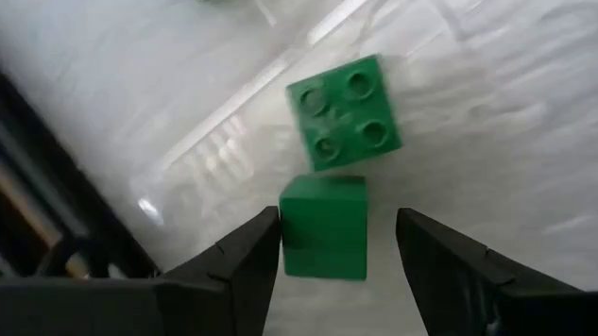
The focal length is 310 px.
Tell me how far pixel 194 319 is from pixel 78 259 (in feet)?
0.444

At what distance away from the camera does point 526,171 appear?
11.6 centimetres

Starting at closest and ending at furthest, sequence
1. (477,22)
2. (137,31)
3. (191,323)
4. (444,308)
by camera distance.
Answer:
(191,323) < (444,308) < (477,22) < (137,31)

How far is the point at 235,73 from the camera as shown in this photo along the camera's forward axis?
130 millimetres

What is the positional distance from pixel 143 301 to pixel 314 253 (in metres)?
0.078

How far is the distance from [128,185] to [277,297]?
9.4 centimetres

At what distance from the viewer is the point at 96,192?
158mm

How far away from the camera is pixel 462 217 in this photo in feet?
0.411

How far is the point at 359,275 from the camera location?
108 mm

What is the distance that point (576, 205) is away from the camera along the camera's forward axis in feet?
0.379

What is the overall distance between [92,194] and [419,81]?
0.164 metres

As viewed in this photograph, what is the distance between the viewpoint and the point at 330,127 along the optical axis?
0.105 metres

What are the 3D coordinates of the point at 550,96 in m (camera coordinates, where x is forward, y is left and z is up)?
(0.109, -0.091, 0.026)

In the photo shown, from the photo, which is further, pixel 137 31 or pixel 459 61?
pixel 137 31

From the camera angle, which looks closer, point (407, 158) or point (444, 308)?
point (444, 308)

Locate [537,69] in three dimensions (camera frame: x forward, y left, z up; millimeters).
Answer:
(108, -85, 35)

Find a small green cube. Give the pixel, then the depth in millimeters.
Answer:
[323,226], 105 millimeters

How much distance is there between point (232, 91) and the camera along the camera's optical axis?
132 millimetres
